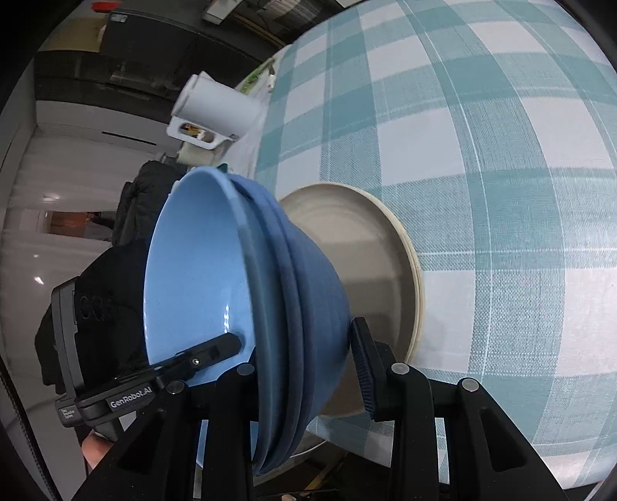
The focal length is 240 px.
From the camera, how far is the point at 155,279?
16.0 centimetres

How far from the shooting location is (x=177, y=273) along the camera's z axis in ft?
0.555

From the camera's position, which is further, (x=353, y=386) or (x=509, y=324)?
(x=353, y=386)

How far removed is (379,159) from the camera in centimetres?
20.3

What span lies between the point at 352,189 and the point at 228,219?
0.092m

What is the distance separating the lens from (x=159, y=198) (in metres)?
1.080

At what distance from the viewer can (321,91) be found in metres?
0.264

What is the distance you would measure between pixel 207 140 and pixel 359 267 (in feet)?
2.105

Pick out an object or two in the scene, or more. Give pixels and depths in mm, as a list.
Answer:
- blue bowls (301, 308): 77 mm
- beige plate (370, 247): 183 mm

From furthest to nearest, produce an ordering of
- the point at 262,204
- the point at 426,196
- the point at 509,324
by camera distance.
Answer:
the point at 426,196 > the point at 509,324 > the point at 262,204

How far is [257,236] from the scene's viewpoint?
2.90 inches

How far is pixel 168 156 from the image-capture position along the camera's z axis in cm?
118.3

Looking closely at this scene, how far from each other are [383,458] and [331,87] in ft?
1.433

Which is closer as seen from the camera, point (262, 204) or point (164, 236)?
point (262, 204)

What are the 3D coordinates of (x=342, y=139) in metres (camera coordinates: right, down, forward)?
(0.026, -0.141, 0.233)

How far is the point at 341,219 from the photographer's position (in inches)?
7.88

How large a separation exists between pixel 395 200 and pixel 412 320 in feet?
0.336

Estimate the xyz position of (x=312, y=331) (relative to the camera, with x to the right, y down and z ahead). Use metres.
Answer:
(-0.002, 0.021, 0.077)
